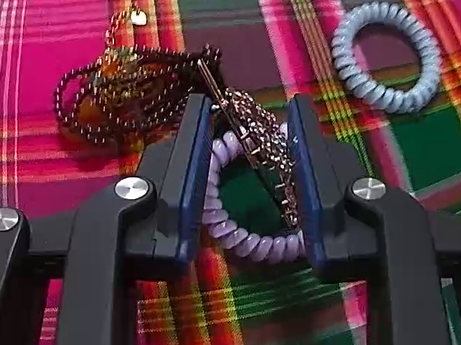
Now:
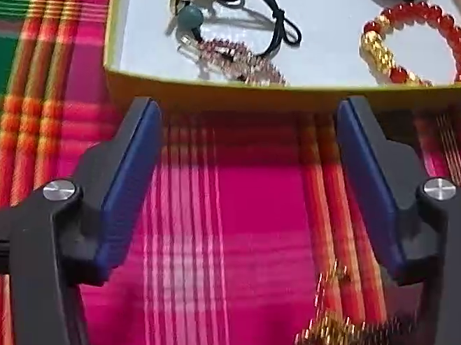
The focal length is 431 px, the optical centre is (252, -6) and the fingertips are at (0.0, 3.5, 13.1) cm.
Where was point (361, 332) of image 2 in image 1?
[140, 58]
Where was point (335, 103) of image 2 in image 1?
out of view
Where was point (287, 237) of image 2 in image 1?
out of view
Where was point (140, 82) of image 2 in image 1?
out of view
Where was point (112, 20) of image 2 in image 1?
out of view
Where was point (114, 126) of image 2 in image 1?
out of view
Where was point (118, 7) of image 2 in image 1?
out of view
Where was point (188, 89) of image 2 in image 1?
out of view
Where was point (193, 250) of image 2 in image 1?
out of view
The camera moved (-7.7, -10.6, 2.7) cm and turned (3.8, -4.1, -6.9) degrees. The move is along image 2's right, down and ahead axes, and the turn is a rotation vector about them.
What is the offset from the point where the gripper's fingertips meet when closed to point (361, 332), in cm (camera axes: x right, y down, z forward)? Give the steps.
Same point in image 1: (140, 58)
Lens distortion: too large to triangulate
Depth ≈ 12.8 cm
Right of the camera ≈ 4.3 cm
Down from the camera ≈ 13.5 cm
Offset = (right, down, depth) − fingertips = (4.3, 13.5, 12.8) − (0.0, 3.5, 13.1) = (4.3, 10.0, -0.3) cm
Between the fingers? no
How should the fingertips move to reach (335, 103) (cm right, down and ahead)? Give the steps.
Same point in image 1: out of view, so can't triangulate
Depth ≈ 19.4 cm
Right of the camera ≈ 3.9 cm
Down from the camera ≈ 5.1 cm
Offset = (right, down, depth) − fingertips = (3.9, 5.1, 19.4) − (0.0, 3.5, 13.1) = (3.9, 1.6, 6.3) cm
Between the fingers? no
